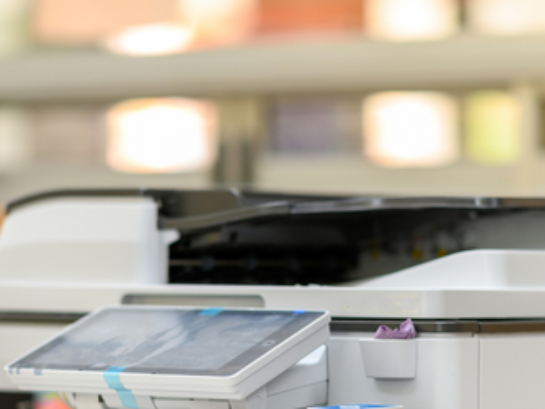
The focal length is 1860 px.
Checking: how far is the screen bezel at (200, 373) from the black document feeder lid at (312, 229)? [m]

0.37 m

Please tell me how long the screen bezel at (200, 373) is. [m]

0.27 m

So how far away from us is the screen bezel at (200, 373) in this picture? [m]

1.51 m

